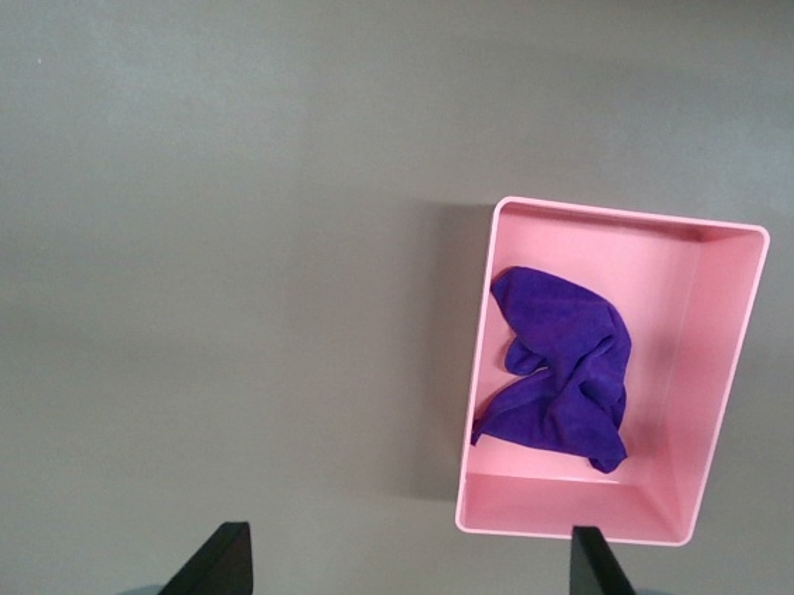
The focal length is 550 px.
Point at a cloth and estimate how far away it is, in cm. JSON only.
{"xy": [569, 350], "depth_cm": 53.7}
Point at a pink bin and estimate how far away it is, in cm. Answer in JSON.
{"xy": [679, 277], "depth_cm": 57.4}
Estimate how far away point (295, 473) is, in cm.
62.1
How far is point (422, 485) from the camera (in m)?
0.63
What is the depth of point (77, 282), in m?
0.55
